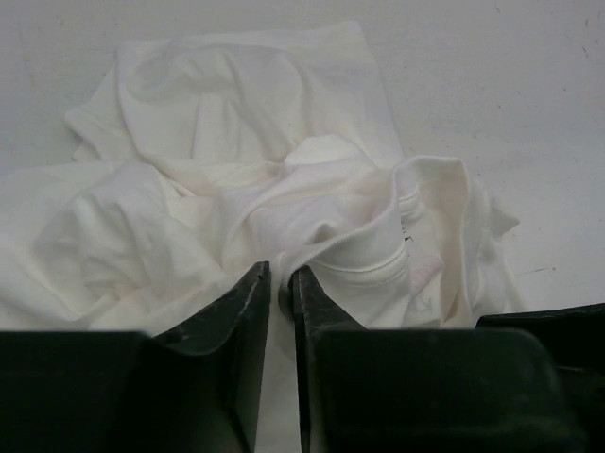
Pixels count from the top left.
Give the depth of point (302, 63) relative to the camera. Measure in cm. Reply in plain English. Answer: The distance from the camera to point (302, 63) is 31.0 cm.
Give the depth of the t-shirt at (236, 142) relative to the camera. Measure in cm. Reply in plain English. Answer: The distance between the lens and the t-shirt at (236, 142) is 28.3 cm.
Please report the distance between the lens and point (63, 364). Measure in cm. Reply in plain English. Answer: In this image, the depth of point (63, 364) is roughly 3.3 cm.
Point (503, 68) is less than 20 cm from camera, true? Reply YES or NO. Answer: NO
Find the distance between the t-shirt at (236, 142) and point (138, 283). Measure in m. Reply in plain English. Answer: The distance separating the t-shirt at (236, 142) and point (138, 283) is roughly 0.128 m.
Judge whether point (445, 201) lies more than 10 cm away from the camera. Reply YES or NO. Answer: YES
